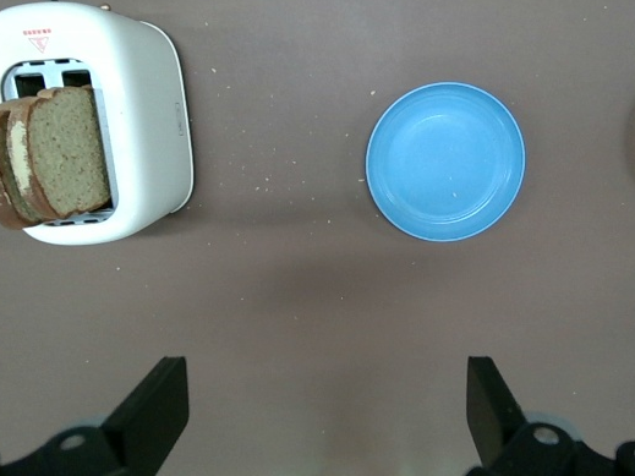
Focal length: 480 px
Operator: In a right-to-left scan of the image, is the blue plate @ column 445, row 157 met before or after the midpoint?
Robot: Before
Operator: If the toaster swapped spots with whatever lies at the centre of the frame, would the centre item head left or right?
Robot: Left
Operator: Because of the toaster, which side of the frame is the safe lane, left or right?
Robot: Right
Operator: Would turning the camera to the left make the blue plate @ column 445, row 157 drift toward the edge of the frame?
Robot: Yes
